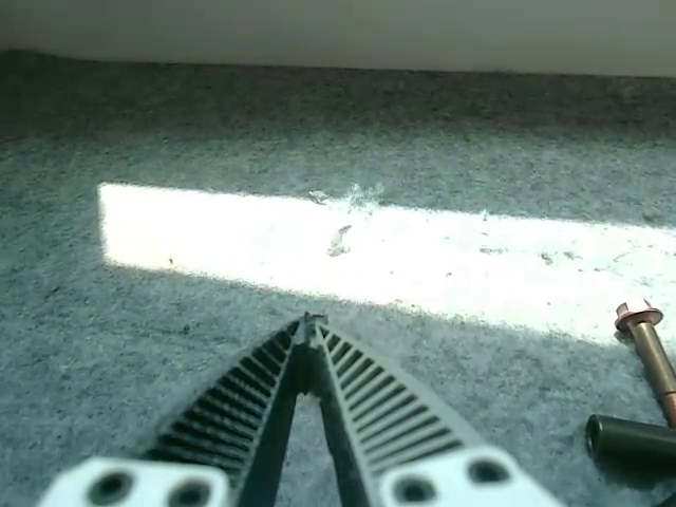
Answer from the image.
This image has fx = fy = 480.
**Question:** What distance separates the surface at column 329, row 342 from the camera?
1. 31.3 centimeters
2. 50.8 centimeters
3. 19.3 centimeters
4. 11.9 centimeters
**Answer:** 4. 11.9 centimeters

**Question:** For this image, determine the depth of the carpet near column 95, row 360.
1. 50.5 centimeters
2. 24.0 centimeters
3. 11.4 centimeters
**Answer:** 2. 24.0 centimeters

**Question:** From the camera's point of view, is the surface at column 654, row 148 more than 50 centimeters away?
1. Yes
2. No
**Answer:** 2. No

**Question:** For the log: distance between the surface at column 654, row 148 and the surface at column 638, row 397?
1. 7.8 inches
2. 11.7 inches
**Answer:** 1. 7.8 inches

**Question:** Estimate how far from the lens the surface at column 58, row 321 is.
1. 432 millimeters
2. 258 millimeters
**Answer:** 2. 258 millimeters

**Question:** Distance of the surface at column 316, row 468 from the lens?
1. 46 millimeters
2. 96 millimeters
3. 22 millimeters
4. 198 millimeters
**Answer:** 4. 198 millimeters

